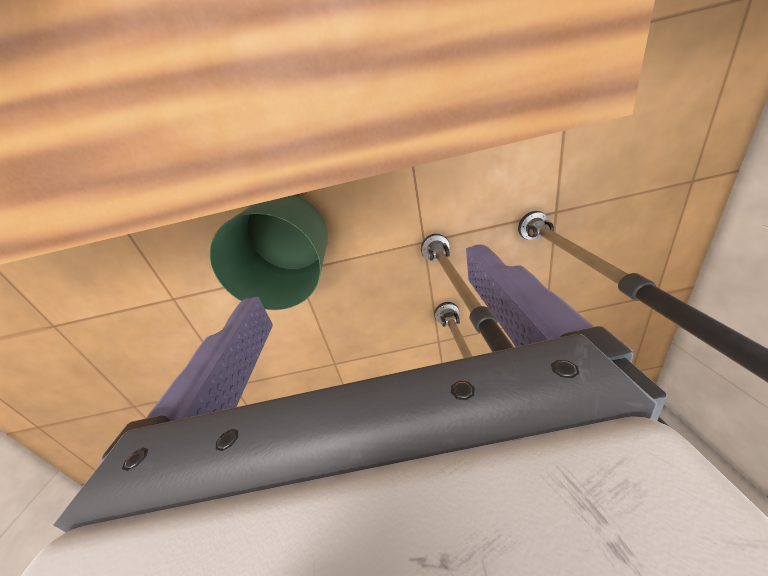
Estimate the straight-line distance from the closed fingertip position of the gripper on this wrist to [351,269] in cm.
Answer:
84.9

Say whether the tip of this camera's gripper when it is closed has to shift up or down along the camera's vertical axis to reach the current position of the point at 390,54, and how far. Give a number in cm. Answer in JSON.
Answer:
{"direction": "up", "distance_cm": 10.0}

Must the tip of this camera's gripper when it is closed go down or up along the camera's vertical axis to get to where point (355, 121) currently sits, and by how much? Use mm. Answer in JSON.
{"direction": "up", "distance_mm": 78}

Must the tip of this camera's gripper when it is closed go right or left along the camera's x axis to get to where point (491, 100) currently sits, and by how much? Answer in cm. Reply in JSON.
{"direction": "right", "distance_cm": 6.0}

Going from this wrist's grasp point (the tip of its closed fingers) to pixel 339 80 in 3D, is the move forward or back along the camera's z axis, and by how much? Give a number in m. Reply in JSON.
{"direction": "back", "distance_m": 0.028}

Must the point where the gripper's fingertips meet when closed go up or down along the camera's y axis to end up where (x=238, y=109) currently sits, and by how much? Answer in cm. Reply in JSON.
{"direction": "up", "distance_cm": 8.0}

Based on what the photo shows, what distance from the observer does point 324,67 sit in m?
0.122

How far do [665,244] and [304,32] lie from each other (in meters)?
1.413

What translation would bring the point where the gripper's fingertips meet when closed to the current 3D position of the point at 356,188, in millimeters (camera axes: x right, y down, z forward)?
(-73, -303, 710)

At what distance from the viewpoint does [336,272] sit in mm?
994

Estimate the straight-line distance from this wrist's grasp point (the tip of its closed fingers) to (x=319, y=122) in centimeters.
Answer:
8.2

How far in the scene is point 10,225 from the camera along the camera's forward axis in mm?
143

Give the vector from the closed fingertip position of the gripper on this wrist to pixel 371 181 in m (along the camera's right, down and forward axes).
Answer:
(-0.027, -0.322, 0.703)

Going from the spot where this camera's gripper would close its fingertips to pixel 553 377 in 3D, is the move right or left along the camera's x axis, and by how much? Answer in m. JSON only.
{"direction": "right", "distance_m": 0.044}

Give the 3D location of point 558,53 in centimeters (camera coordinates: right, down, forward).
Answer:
(7.7, -10.4, 12.6)

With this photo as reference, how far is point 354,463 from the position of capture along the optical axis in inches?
1.96

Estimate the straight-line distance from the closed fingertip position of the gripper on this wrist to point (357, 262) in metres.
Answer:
0.838

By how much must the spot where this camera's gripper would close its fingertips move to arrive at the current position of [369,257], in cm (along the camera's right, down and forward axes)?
(-4.0, -10.5, 82.4)

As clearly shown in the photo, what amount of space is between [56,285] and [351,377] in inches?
42.12

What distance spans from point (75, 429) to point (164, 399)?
186.4 cm
